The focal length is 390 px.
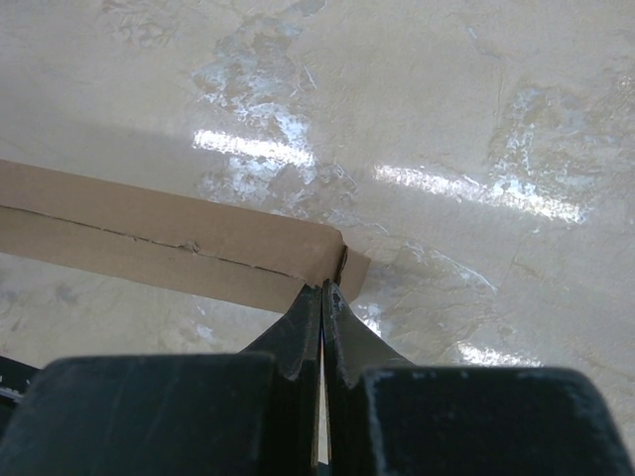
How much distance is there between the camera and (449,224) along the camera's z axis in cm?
26.8

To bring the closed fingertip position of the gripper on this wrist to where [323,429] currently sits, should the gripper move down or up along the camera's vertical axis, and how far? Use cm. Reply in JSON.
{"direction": "down", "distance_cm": 3.0}

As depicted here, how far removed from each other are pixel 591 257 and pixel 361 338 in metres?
0.232

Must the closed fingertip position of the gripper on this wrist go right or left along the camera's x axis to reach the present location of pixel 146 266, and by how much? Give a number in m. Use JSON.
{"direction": "left", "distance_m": 0.075}

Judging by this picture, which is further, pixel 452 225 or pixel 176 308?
pixel 176 308

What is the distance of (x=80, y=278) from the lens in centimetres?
32.6

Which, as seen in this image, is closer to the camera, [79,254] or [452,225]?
[79,254]

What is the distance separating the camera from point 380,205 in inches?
10.89

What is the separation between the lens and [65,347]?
1.086ft

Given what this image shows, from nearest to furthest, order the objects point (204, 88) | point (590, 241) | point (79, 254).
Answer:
point (79, 254)
point (590, 241)
point (204, 88)

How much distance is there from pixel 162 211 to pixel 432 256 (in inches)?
7.11

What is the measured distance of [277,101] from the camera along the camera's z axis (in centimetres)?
28.8

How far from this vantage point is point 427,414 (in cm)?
3.1

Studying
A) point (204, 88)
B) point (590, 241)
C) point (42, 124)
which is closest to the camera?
point (590, 241)

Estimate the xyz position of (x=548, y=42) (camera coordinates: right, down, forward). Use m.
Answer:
(0.146, -0.132, 0.253)

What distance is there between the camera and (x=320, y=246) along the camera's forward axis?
0.494ft

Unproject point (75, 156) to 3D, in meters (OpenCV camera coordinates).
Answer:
(-0.208, -0.073, 0.322)

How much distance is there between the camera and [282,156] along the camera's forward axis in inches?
11.37

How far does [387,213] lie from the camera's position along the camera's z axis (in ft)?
0.905

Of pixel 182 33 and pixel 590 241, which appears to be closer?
pixel 590 241

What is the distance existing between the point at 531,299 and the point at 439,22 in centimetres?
19.9

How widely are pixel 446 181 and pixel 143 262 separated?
0.197m

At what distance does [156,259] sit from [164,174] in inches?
6.62

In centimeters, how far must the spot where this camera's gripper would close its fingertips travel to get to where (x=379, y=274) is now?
13.5

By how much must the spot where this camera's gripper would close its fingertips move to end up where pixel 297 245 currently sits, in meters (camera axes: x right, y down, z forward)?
(-0.010, -0.017, 0.002)

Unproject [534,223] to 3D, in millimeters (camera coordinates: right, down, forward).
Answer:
(139, -14, 258)

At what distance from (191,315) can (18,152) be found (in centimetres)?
21.1
